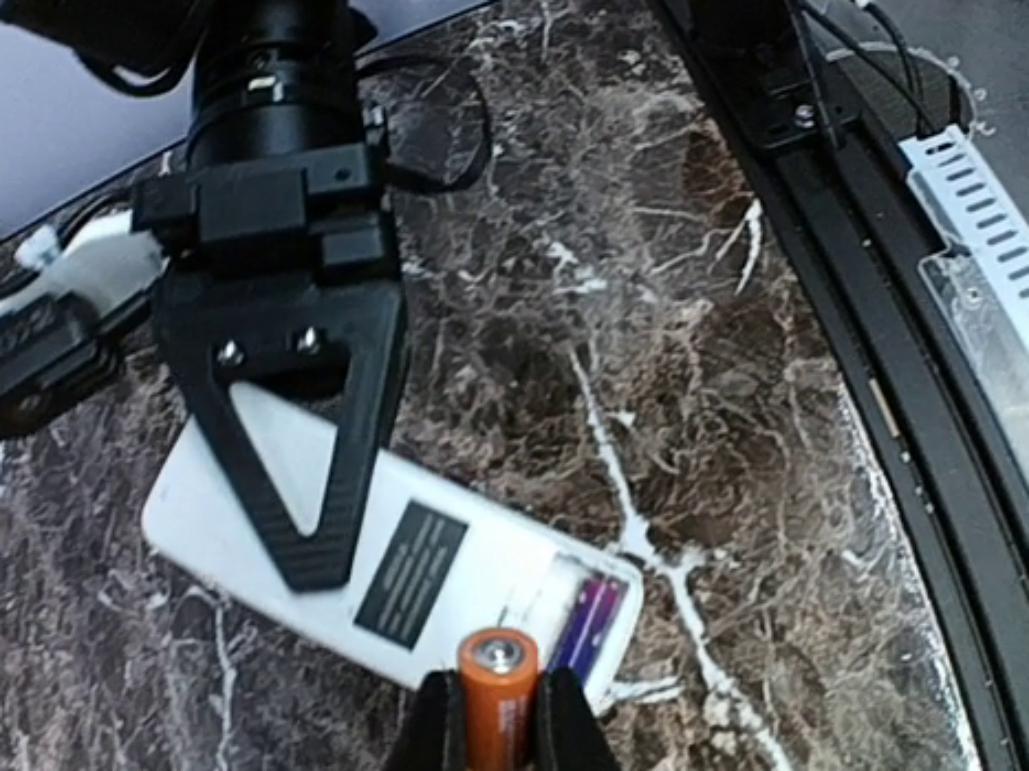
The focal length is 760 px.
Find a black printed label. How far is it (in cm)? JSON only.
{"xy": [406, 582], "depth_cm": 18.1}
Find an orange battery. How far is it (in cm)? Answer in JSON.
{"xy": [499, 659], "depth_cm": 8.3}
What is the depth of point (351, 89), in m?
0.228
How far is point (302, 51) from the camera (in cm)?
21.9
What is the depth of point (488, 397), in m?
0.376
